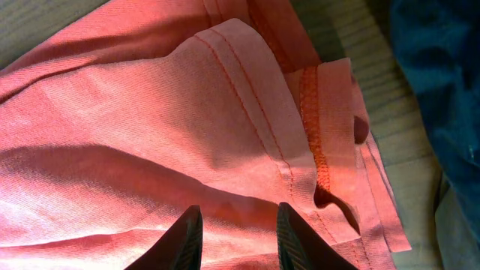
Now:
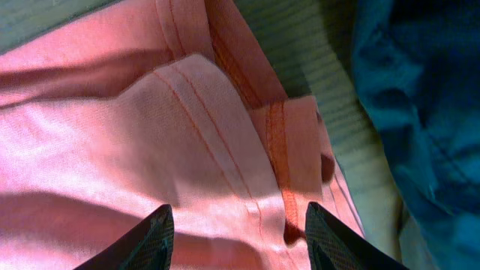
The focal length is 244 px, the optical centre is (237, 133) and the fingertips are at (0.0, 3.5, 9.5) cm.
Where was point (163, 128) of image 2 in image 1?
[202, 84]
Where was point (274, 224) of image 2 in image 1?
[305, 187]
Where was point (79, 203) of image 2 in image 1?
[129, 158]
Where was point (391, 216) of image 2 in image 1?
[427, 191]
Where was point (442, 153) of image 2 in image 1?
out of view
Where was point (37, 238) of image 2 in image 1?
[96, 185]
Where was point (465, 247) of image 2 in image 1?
out of view
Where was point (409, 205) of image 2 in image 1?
[445, 168]
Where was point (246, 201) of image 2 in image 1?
[279, 162]
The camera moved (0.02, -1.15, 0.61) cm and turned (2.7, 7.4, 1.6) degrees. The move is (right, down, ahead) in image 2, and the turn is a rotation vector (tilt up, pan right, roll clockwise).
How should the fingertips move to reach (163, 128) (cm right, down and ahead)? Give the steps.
Match in image 1: (202, 84)
Lens distortion: small
With the camera's turn undone = (202, 84) rotated by (-2.7, -7.4, -1.6) degrees = (168, 96)
Parallax in y = 96 - 128 = -32 px
Pixels from centre = 96 - 133 = -37 px
Depth = (focal length * move down - pixels from centre * move ahead) / parallax = (244 * (-1.15) - (-37) * 0.61) / (-32) = (-280.6 - (-22.57)) / (-32) = -258.03 / (-32) = 8.1 cm
Right of the camera = (x - centre x) * depth / focal length = (163 - 237) * 8.1 / 244 = -2.5 cm
Down from the camera = (y - centre y) * depth / focal length = (128 - 133) * 8.1 / 244 = -0.2 cm
Offset = (right, down, depth) - fingertips = (-2.5, -0.2, 8.1) - (0.0, 3.5, 9.5) = (-2.5, -3.7, -1.4) cm
Between the fingers? no
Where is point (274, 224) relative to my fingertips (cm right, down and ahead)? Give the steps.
Match in image 1: (305, 187)
Lens distortion: small
With the camera's turn undone = (305, 187) rotated by (-2.7, -7.4, -1.6) degrees = (274, 196)
Parallax in y = 196 - 224 = -28 px
Pixels from centre = 196 - 133 = 63 px
Depth = (focal length * move down - pixels from centre * move ahead) / parallax = (244 * (-1.15) - 63 * 0.61) / (-28) = (-280.6 - 38.43) / (-28) = -319.03 / (-28) = 11.4 cm
Right of the camera = (x - centre x) * depth / focal length = (274 - 237) * 11.4 / 244 = 1.7 cm
Down from the camera = (y - centre y) * depth / focal length = (224 - 133) * 11.4 / 244 = 4.3 cm
Offset = (right, down, depth) - fingertips = (1.7, 4.3, 11.4) - (0.0, 3.5, 9.5) = (1.7, 0.8, 1.9) cm
Between the fingers? maybe
